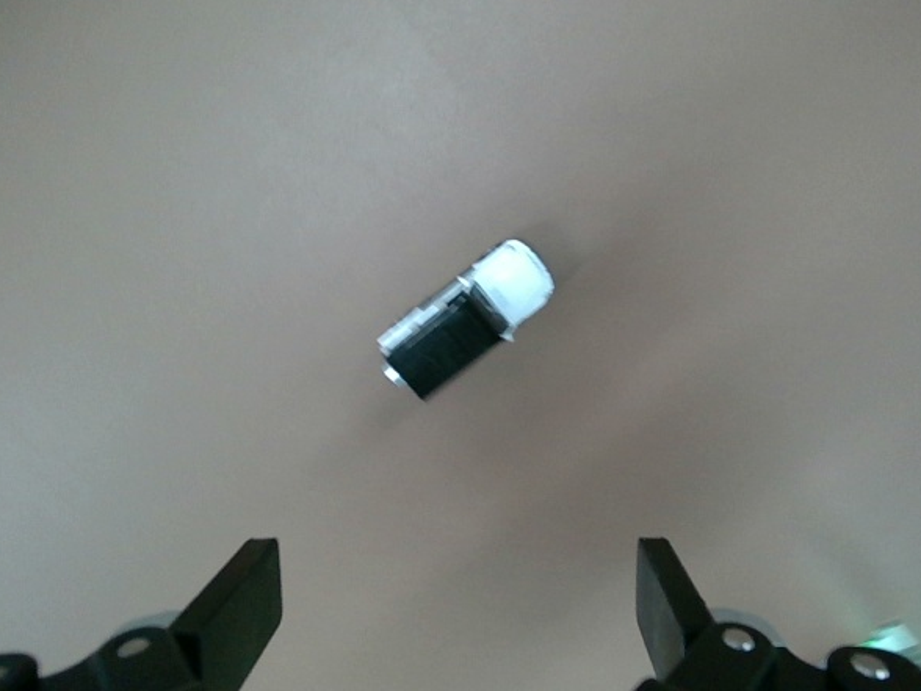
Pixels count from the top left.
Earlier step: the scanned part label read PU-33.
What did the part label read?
The part label read PU-33.

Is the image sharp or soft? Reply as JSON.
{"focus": "soft"}

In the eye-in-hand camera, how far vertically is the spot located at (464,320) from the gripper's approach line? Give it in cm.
4.2 up

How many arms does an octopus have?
An octopus has eight arms.

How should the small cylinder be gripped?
Gently, across its narrow sides

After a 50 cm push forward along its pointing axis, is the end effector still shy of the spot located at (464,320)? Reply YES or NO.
NO

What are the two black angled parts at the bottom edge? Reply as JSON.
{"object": "gripper fingers"}

